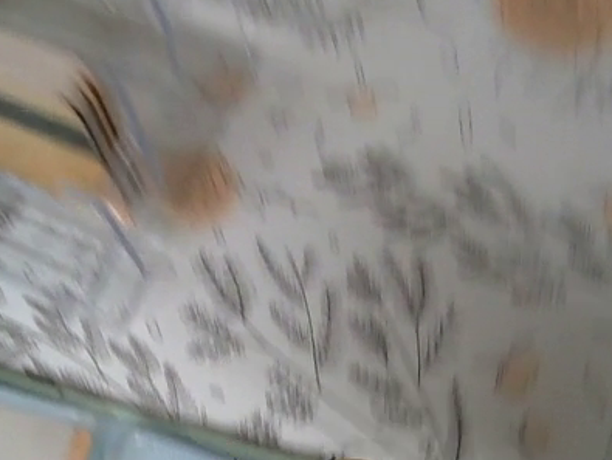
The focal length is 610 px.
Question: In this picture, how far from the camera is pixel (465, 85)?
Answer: 20.8 cm.

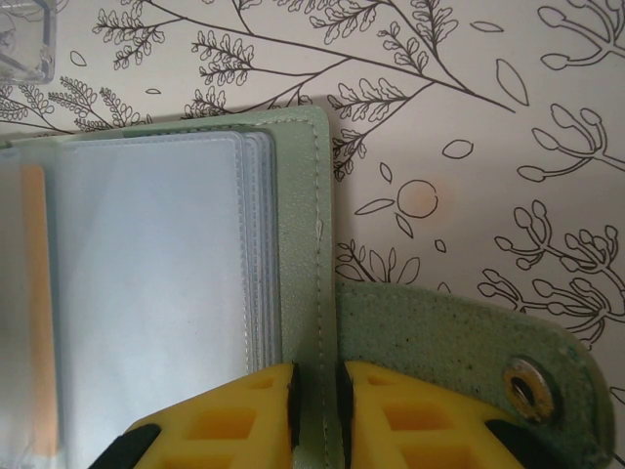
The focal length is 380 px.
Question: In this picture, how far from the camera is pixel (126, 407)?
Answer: 10.4 cm.

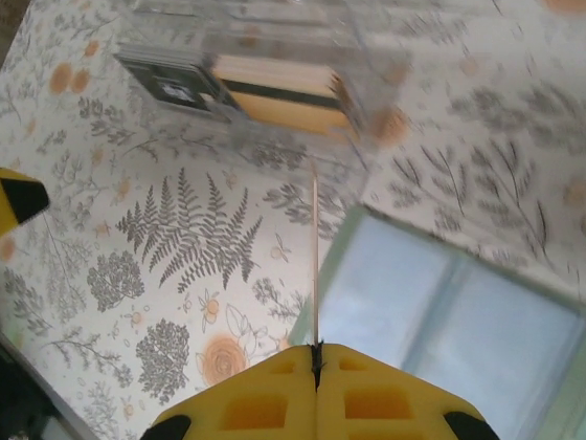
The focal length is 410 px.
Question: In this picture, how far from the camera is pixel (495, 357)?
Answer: 21.2 cm.

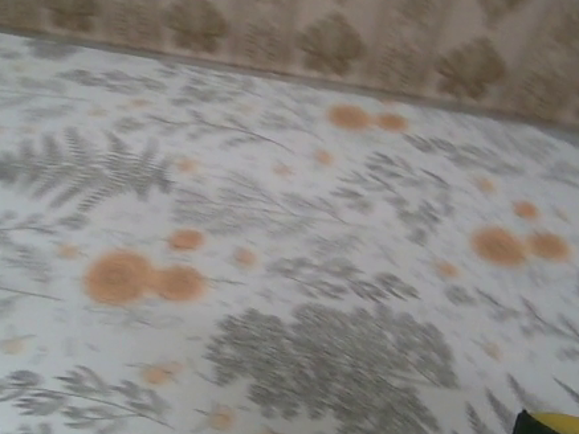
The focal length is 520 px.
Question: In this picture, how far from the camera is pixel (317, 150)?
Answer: 45.9 cm.

